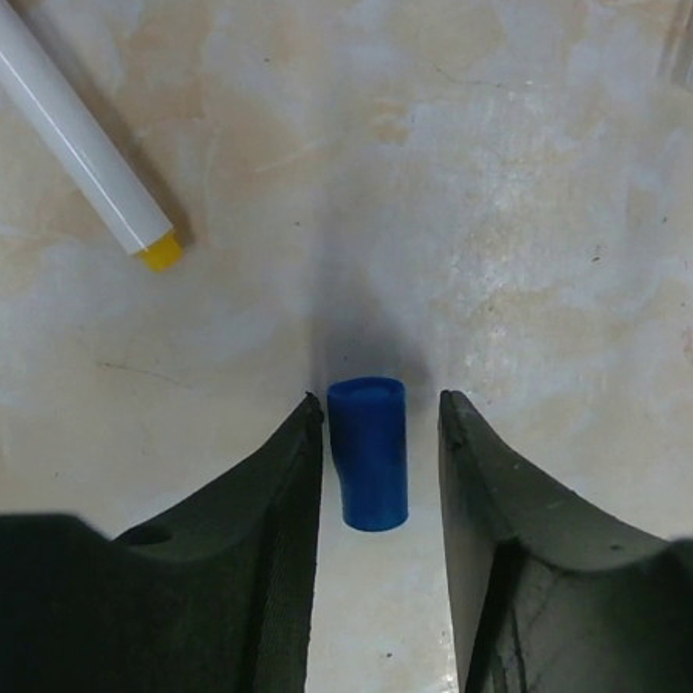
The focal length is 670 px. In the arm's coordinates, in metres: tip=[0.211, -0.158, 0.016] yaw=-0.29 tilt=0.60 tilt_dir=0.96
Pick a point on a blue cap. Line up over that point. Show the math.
Blue cap: at (366, 399)
Where the gripper would land: (384, 407)
Gap right in the picture ≈ -0.006 m
Gap up in the picture ≈ 0.005 m
Picture right, in the arm's axes = (cos(yaw), sin(yaw)) = (cos(-0.29), sin(-0.29)) = (0.958, -0.286)
Picture up, in the arm's axes = (-sin(yaw), cos(yaw)) = (0.286, 0.958)
Move = gap right × picture right + gap up × picture up = -0.006 × (0.958, -0.286) + 0.005 × (0.286, 0.958) = (-0.004, 0.007) m
Goal = tip + move = (0.211, -0.158) + (-0.004, 0.007) = (0.207, -0.151) m
Length of the move = √((-0.004)² + 0.007²) = 0.008 m
Lined up already (within 0.02 m)? 0.008 < 0.02, so yes
